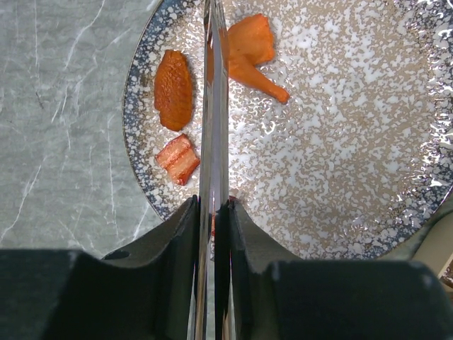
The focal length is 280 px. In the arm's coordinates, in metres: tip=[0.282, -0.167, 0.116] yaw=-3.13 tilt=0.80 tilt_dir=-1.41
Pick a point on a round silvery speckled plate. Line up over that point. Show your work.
Round silvery speckled plate: at (340, 170)
Going straight down, the gripper lands at: (236, 182)
Offset right in the picture ≈ 0.087 m
Offset up in the picture ≈ 0.012 m
Picture right, in the arm's axes = (cos(yaw), sin(yaw)) = (cos(-3.13), sin(-3.13)) = (-1.000, -0.012)
Picture up, in the arm's axes = (-sin(yaw), cos(yaw)) = (0.012, -1.000)
Move = offset right * picture right + offset up * picture up = 0.087 * (-1.000, -0.012) + 0.012 * (0.012, -1.000) = (-0.087, -0.013) m
Goal = tip + move = (0.282, -0.167) + (-0.087, -0.013) = (0.195, -0.180) m
Length of the move = sqrt((-0.087)^2 + (-0.013)^2) = 0.088 m
Lined up before the move (within 0.02 m)? 0.088 >= 0.02, so no
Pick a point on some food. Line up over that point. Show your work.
Food: at (177, 159)
Going straight down, the gripper lands at: (236, 182)
Offset right in the picture ≈ -0.051 m
Offset up in the picture ≈ 0.020 m
Picture right, in the arm's axes = (cos(yaw), sin(yaw)) = (cos(-3.13), sin(-3.13)) = (-1.000, -0.012)
Picture up, in the arm's axes = (-sin(yaw), cos(yaw)) = (0.012, -1.000)
Move = offset right * picture right + offset up * picture up = -0.051 * (-1.000, -0.012) + 0.020 * (0.012, -1.000) = (0.051, -0.019) m
Goal = tip + move = (0.282, -0.167) + (0.051, -0.019) = (0.333, -0.186) m
Length of the move = sqrt(0.051^2 + (-0.019)^2) = 0.054 m
Lined up before the move (within 0.02 m)? 0.054 >= 0.02, so no
